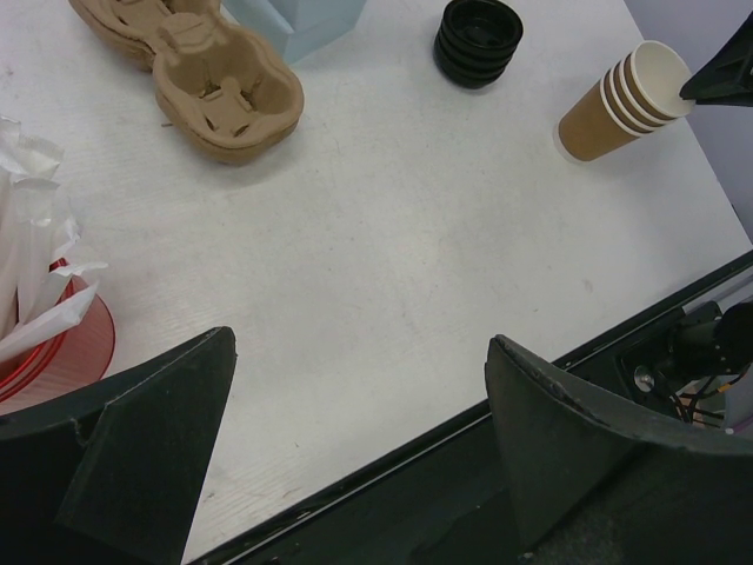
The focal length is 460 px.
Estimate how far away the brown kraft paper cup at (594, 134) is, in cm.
54.1
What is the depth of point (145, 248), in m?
0.38
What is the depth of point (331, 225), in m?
0.44
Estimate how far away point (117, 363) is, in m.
0.35
